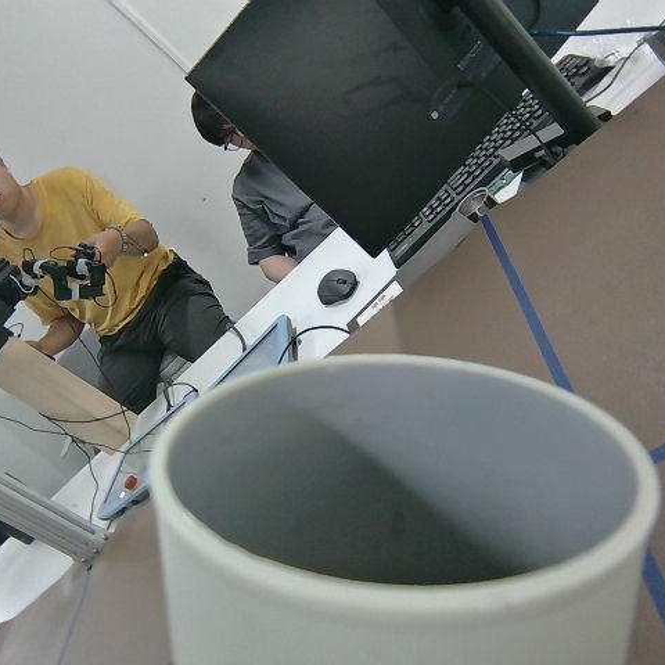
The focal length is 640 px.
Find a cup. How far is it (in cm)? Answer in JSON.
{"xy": [363, 509], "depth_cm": 14.9}
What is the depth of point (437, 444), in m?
0.143
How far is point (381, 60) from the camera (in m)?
0.744
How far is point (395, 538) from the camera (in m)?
0.151
